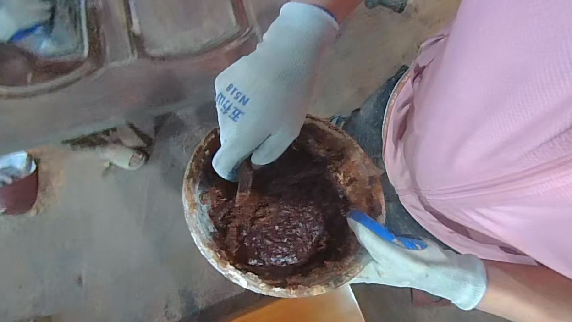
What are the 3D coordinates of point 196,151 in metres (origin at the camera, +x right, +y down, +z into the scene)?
(-0.094, -0.010, 0.292)

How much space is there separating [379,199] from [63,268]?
4.942ft

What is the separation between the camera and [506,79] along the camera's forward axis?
169 mm

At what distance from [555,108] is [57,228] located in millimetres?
1695

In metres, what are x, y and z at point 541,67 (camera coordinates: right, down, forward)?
(0.142, -0.052, 0.154)

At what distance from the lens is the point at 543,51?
15.3cm

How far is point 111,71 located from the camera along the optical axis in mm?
626

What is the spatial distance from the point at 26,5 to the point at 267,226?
0.614m

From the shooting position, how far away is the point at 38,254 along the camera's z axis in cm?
123.8

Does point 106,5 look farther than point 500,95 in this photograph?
Yes

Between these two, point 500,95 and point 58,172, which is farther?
point 58,172

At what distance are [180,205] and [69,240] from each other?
53.9 cm

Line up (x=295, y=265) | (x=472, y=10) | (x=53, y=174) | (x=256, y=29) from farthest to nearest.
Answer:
(x=53, y=174) > (x=256, y=29) > (x=295, y=265) > (x=472, y=10)

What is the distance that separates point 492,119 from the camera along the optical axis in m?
0.178

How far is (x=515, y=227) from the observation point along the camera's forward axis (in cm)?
20.5

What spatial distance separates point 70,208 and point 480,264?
1.607m

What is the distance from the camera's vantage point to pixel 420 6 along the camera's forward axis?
4.859ft

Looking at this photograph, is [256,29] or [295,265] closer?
[295,265]

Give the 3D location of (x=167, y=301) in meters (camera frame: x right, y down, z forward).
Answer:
(-0.521, 0.619, 1.220)

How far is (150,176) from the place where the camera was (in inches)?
52.14

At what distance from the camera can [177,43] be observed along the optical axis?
2.127 feet

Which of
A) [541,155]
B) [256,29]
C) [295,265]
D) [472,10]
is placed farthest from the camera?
[256,29]

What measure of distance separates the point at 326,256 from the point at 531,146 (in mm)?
217
